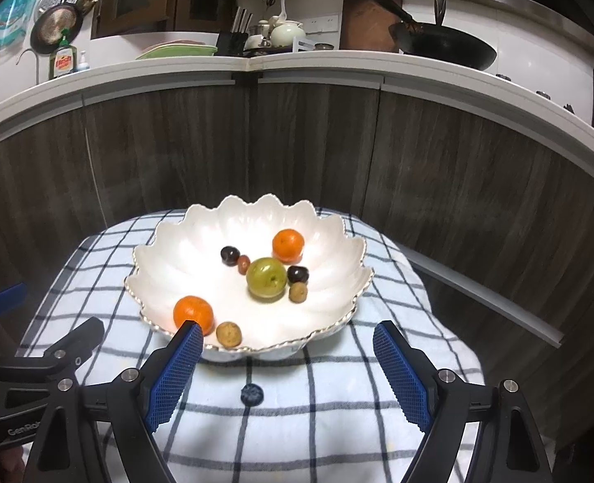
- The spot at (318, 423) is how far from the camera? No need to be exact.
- 18 cm
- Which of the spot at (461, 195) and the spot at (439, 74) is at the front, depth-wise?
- the spot at (439, 74)
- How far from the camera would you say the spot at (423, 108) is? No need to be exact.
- 37 cm
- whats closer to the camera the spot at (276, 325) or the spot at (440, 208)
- the spot at (276, 325)
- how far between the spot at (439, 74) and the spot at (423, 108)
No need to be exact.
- 8 cm
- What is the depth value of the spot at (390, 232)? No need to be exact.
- 53 cm
